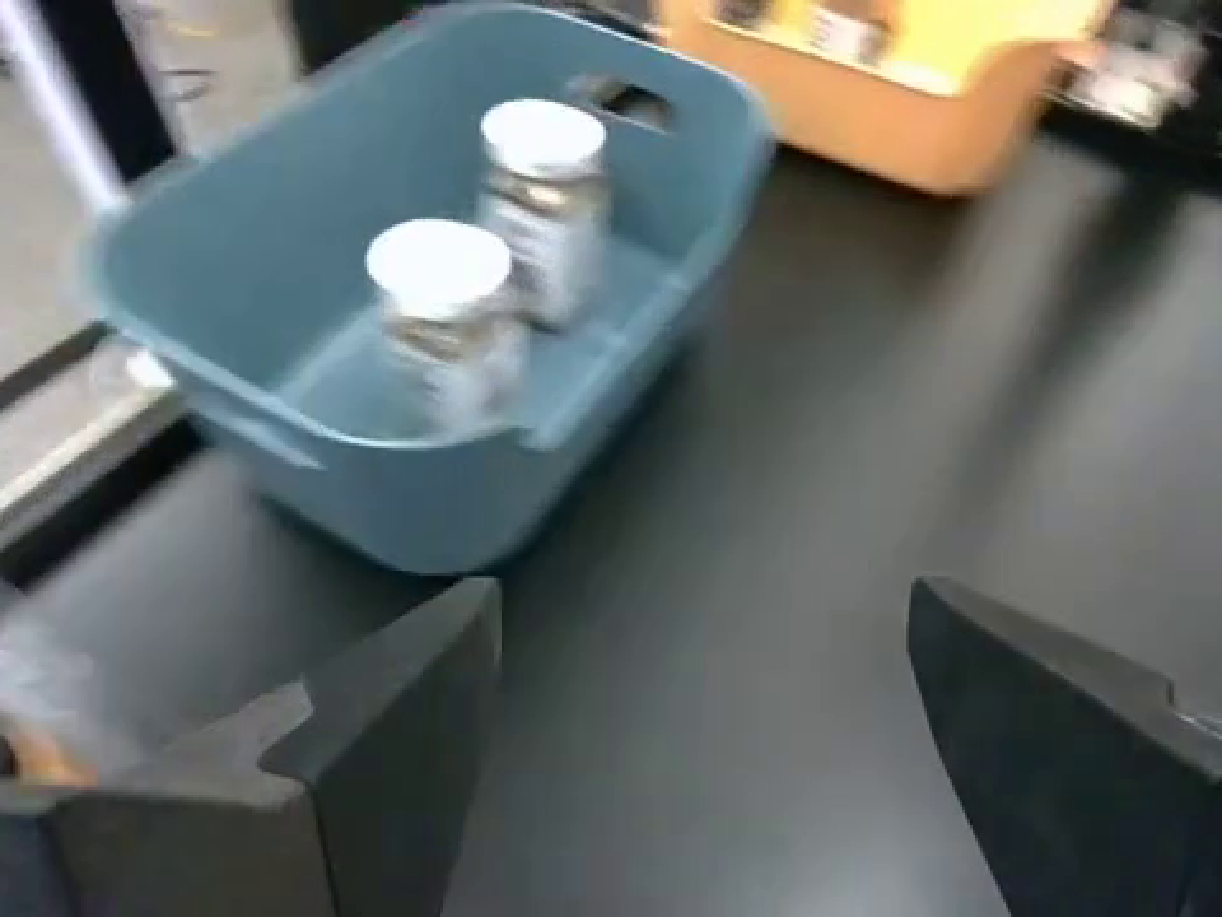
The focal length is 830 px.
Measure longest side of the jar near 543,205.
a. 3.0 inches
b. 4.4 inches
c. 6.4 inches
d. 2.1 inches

b

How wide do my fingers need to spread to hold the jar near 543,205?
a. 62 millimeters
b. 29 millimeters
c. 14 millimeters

a

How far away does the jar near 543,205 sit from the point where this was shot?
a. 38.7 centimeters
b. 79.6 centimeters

a

